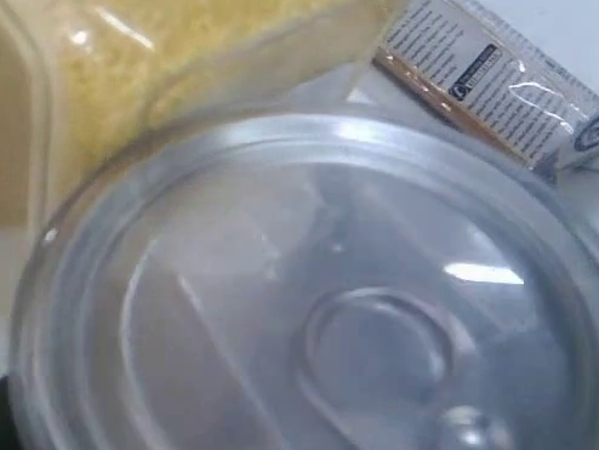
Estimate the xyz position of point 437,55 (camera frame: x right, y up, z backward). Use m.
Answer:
(0.067, 0.082, -0.286)

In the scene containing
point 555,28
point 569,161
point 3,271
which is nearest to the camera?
point 3,271

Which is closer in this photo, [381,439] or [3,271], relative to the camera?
[381,439]

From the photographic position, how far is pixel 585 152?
0.17 m

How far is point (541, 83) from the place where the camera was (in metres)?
0.30

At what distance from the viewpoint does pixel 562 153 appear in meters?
0.18

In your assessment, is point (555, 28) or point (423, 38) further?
point (555, 28)

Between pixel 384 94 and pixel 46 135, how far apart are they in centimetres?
22.0

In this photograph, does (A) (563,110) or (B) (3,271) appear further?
(A) (563,110)

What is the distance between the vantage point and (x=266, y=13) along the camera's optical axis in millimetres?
91

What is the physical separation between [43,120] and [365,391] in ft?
0.20

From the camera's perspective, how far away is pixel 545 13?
39.2 centimetres

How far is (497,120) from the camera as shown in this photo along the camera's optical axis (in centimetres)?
28.4

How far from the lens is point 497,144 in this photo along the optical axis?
0.930 feet

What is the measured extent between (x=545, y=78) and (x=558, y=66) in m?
0.02

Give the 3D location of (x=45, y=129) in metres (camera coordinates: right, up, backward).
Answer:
(-0.039, 0.015, -0.091)

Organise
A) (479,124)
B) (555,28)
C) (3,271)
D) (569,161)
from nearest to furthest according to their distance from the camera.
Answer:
(3,271) < (569,161) < (479,124) < (555,28)

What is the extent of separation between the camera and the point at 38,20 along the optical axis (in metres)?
0.08

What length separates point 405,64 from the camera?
0.28 metres

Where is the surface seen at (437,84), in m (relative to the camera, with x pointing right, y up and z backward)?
(0.066, 0.067, -0.282)

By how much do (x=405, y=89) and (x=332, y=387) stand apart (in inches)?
9.37

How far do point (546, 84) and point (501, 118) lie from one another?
0.04 metres
